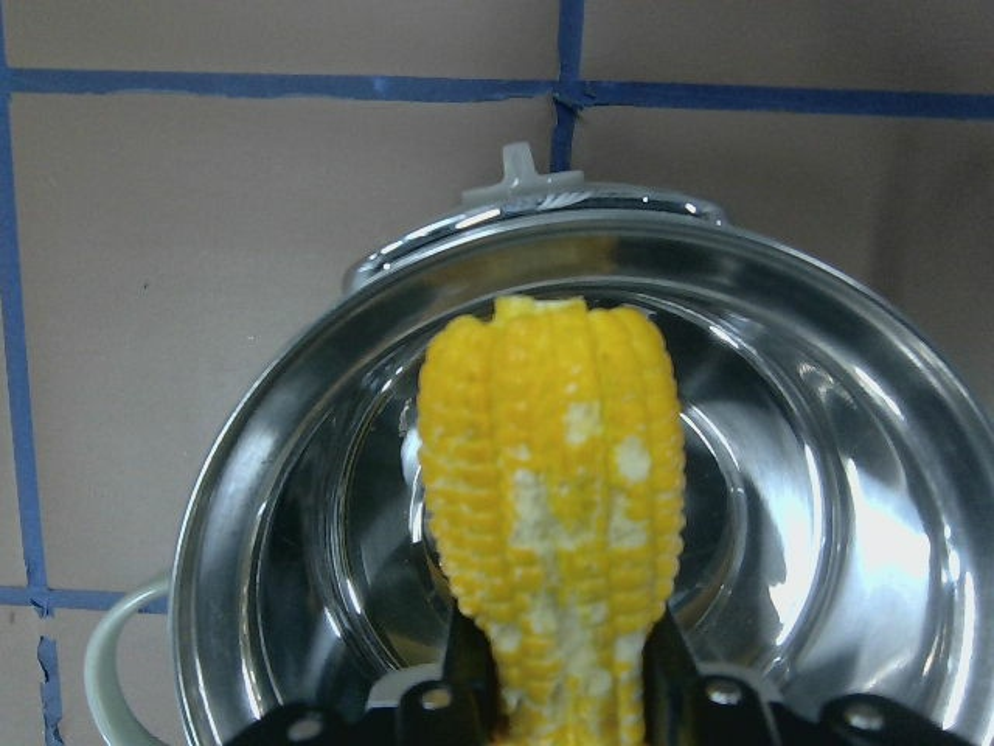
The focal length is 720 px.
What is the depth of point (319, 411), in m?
0.202
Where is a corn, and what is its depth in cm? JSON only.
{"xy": [550, 457], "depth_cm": 12.0}
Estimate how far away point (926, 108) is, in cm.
29.5
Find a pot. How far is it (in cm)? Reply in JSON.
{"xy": [836, 568], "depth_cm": 26.5}
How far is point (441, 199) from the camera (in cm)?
30.9
